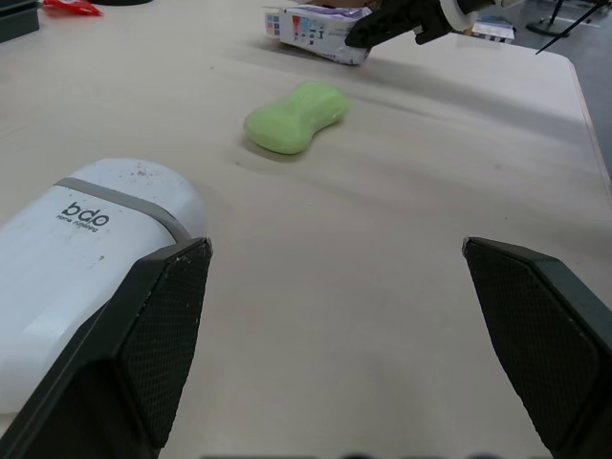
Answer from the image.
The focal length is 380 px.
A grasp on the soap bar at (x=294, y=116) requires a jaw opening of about 3.9 cm.
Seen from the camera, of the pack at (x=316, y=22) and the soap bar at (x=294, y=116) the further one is the pack.
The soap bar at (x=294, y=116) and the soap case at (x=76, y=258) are 17.1 cm apart.
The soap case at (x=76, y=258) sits 12.7 cm from the camera.
